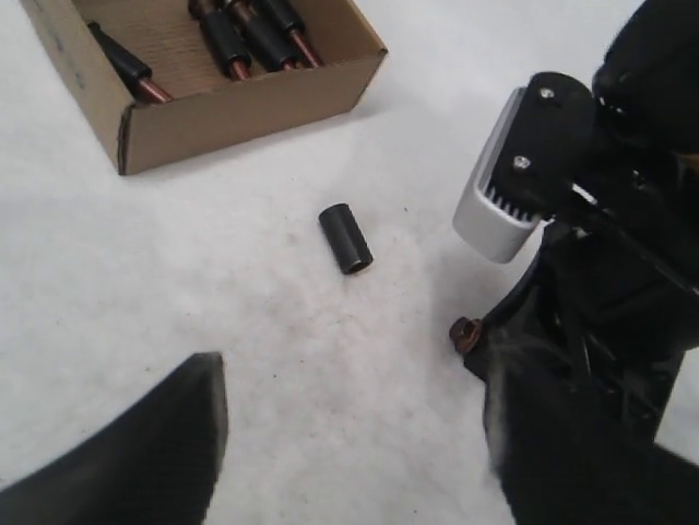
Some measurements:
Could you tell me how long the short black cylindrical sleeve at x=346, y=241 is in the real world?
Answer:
37 mm
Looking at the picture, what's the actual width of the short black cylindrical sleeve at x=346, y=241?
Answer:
18 mm
